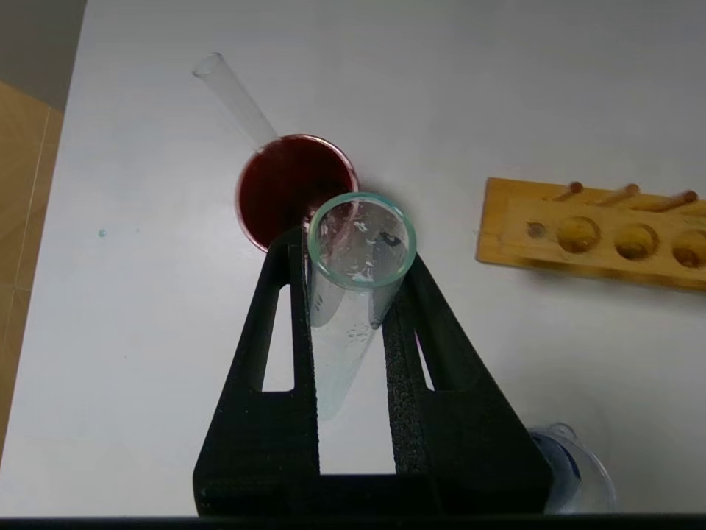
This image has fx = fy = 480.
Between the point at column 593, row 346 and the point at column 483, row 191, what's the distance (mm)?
141 millimeters or so.

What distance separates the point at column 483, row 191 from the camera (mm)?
Roughly 387 millimeters.

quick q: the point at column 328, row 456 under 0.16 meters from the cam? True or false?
false

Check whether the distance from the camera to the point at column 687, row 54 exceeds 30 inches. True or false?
false

